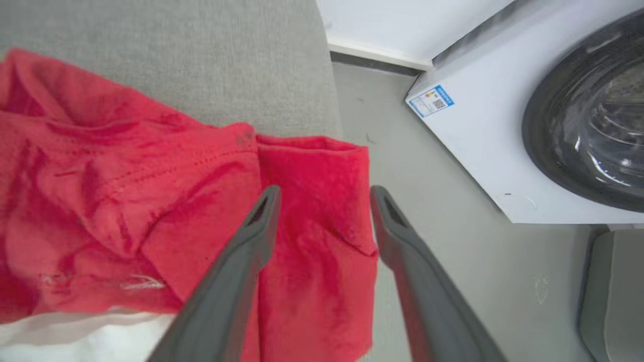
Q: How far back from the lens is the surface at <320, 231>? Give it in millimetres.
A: 144 millimetres
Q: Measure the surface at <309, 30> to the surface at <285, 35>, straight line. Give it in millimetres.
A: 32 millimetres
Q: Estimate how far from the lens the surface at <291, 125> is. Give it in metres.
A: 0.199 metres
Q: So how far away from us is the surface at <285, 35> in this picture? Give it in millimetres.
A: 218 millimetres
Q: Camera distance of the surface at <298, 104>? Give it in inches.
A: 8.1 inches
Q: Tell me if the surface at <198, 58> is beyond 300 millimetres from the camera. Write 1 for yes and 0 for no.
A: 0
